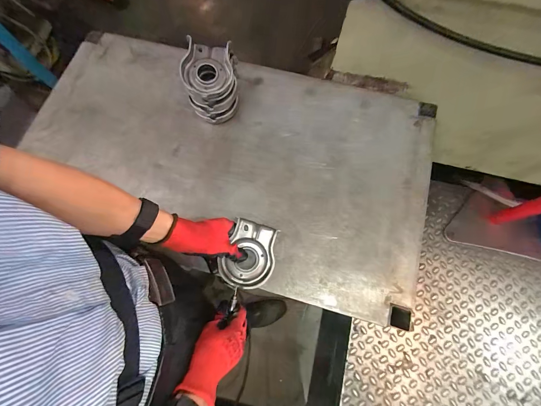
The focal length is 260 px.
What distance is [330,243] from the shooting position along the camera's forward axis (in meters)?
0.52

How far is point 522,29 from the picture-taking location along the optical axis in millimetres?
460

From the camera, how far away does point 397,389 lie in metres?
0.82

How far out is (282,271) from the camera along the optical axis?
503mm

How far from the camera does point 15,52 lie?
1.01 m

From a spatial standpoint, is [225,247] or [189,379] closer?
[189,379]

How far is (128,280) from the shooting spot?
333 millimetres

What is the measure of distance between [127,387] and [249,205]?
345 mm

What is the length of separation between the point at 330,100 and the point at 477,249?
2.617ft

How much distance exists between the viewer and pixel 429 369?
2.725 ft

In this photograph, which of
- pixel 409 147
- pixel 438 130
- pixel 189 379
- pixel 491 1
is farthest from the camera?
pixel 438 130

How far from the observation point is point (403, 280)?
48.4 centimetres

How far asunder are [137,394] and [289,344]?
991mm

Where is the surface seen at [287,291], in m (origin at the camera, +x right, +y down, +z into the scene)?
(0.031, 0.168, 0.491)

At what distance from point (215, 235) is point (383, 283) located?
32.2 centimetres

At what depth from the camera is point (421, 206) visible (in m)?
0.53

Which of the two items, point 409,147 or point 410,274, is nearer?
point 410,274

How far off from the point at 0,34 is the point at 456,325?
1.95m

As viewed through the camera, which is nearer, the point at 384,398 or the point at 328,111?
the point at 328,111

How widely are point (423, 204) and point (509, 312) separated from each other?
0.70 metres

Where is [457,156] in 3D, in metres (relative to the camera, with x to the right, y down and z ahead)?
(0.616, -0.155, 0.856)

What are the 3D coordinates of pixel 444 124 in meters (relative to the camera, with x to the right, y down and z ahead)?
(0.492, -0.221, 0.735)

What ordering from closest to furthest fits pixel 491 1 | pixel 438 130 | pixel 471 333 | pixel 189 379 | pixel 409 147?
pixel 189 379 < pixel 491 1 < pixel 409 147 < pixel 438 130 < pixel 471 333
